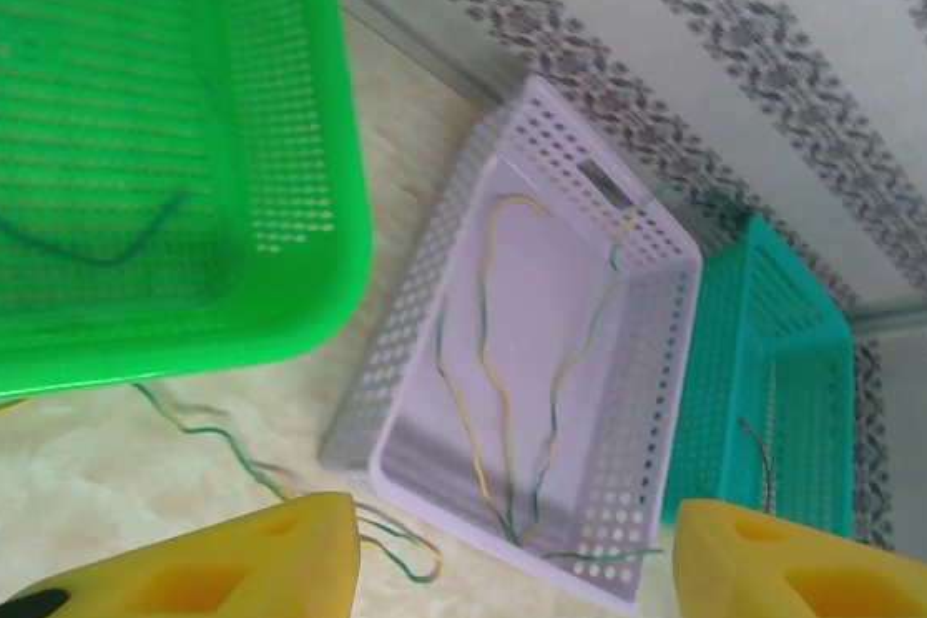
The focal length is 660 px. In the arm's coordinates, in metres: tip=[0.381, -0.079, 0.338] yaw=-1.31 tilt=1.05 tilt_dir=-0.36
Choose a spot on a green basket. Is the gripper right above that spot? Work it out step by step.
Green basket: at (181, 225)
Spot straight below the gripper: (38, 510)
Offset right in the picture ≈ 0.036 m
Offset up in the picture ≈ 0.159 m
Picture right, in the arm's axes = (cos(yaw), sin(yaw)) = (cos(-1.31), sin(-1.31)) = (0.258, -0.966)
Picture up, in the arm's axes = (-sin(yaw), cos(yaw)) = (0.966, 0.258)
Move = offset right × picture right + offset up × picture up = 0.036 × (0.258, -0.966) + 0.159 × (0.966, 0.258) = (0.163, 0.006) m
Goal = tip + move = (0.381, -0.079) + (0.163, 0.006) = (0.544, -0.073) m
Distance to move = √(0.163² + 0.006²) = 0.163 m
Lined up (within 0.02 m)? 0.163 ≥ 0.02, so no
